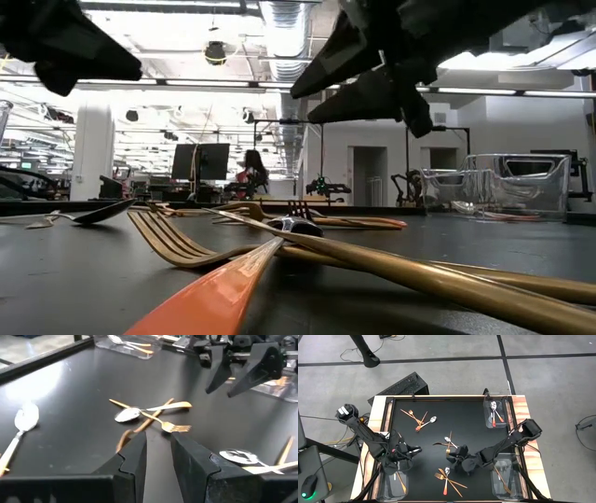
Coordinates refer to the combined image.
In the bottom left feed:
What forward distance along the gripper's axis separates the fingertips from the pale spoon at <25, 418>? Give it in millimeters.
186 mm
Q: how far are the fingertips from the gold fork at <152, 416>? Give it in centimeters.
24.0 cm
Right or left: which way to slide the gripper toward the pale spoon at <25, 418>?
Left
